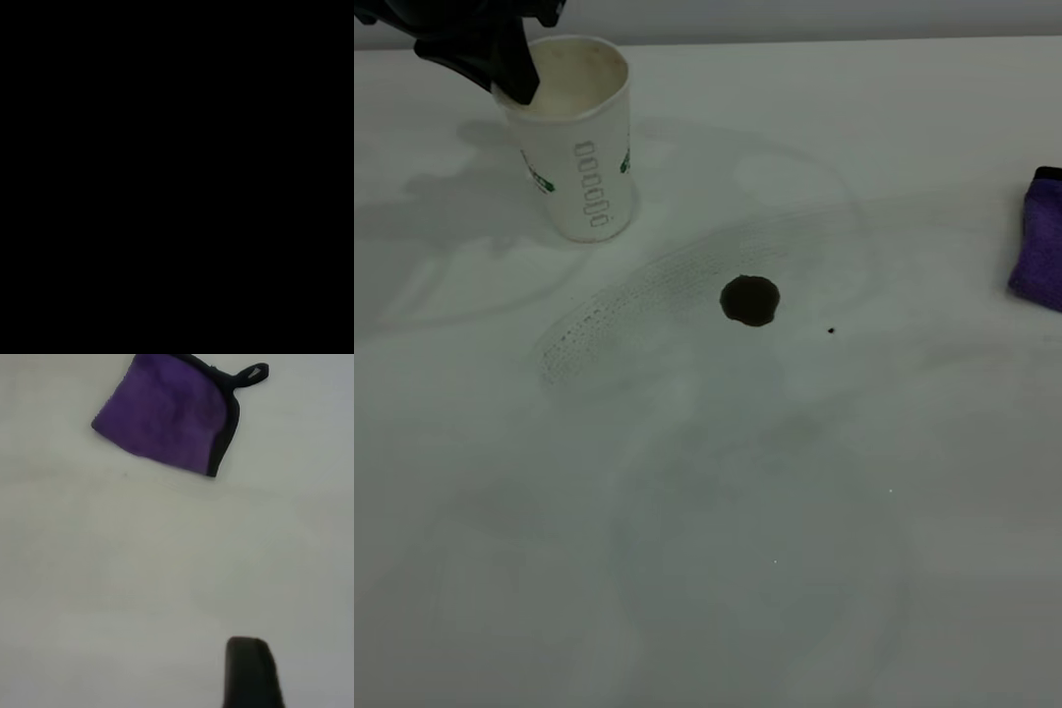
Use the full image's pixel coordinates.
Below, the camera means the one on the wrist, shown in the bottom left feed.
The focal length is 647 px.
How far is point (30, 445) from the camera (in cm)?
57.2
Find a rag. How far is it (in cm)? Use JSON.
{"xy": [162, 419], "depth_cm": 58.2}
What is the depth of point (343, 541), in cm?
53.3
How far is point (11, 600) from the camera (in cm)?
49.9
